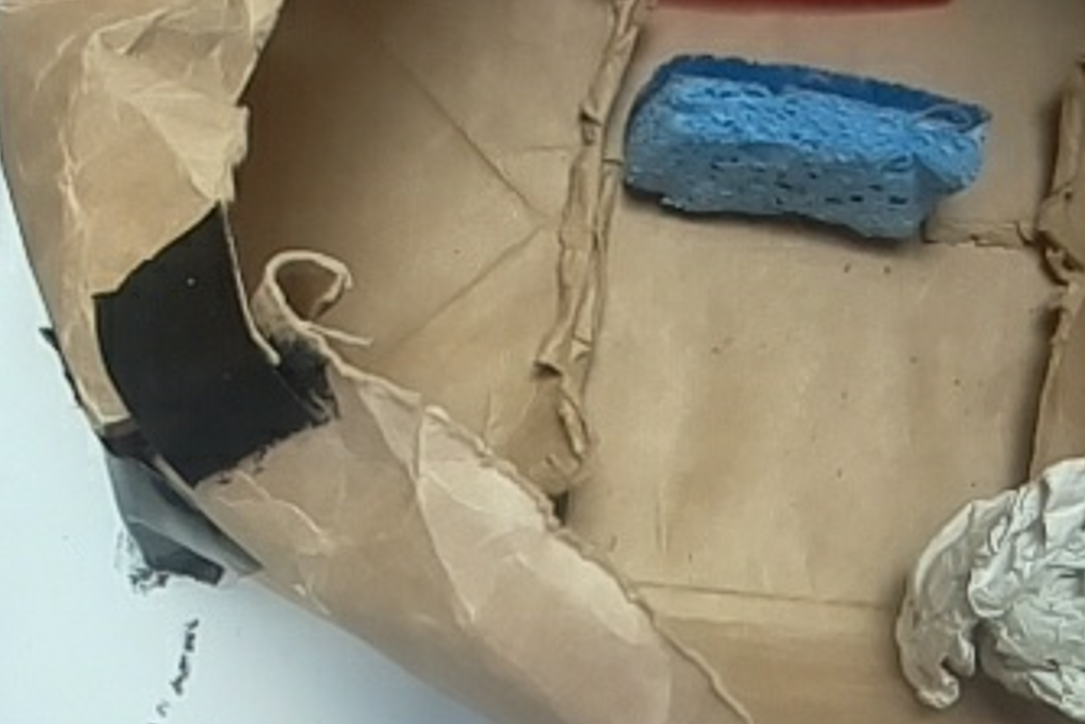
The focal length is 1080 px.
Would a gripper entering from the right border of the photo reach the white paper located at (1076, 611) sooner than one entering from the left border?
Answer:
yes
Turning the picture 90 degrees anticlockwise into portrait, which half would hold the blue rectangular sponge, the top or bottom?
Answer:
top
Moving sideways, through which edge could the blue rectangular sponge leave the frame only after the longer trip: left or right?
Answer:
left
